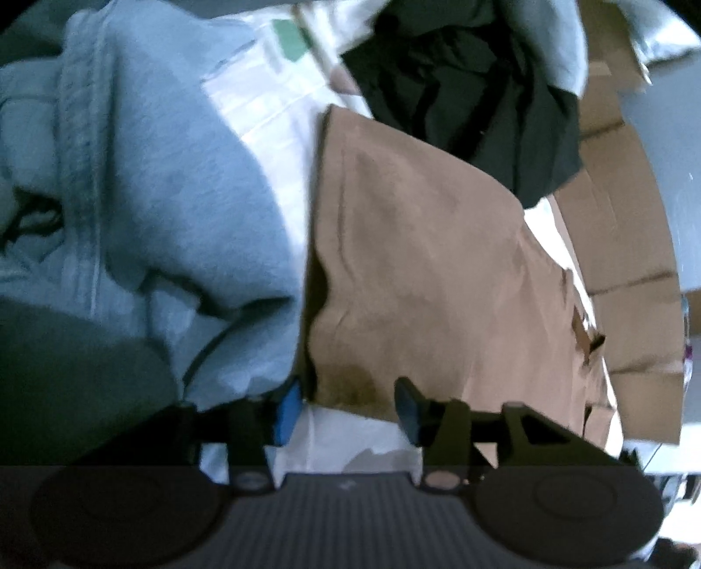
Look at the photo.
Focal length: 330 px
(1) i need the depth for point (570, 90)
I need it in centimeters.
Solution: 21.5
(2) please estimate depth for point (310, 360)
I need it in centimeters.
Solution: 15.6
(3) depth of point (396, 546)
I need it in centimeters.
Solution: 4.2
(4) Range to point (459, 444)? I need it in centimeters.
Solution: 7.2
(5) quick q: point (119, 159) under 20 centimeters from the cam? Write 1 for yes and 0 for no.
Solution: 1
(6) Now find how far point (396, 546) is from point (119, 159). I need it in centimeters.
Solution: 12.1
